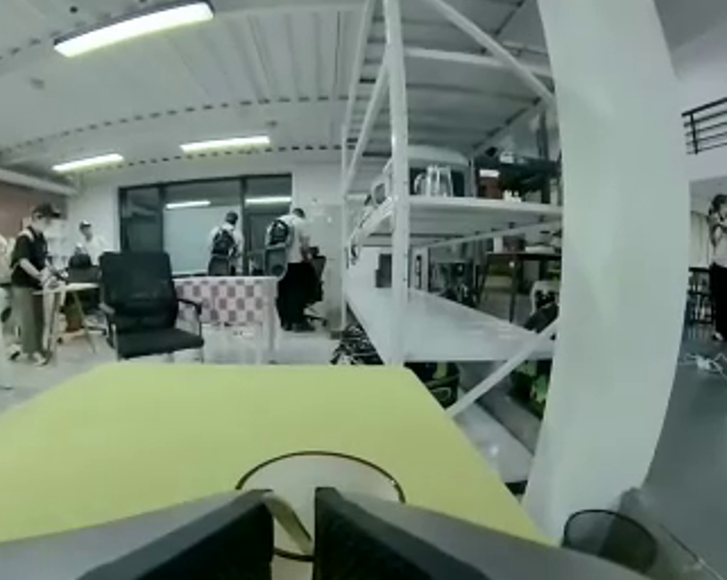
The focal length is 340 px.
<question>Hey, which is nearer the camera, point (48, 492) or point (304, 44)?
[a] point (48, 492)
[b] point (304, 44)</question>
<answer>[a] point (48, 492)</answer>
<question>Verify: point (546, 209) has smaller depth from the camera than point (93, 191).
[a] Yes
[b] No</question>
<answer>[a] Yes</answer>
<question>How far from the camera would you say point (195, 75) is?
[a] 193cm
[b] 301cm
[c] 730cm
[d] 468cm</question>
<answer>[b] 301cm</answer>
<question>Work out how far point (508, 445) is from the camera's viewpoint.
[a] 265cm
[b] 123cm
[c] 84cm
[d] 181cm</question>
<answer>[b] 123cm</answer>
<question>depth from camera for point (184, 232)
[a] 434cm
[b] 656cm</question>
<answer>[a] 434cm</answer>
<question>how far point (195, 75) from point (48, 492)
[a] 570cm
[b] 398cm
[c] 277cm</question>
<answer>[b] 398cm</answer>
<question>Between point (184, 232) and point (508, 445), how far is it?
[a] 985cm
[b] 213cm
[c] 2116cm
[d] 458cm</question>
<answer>[d] 458cm</answer>
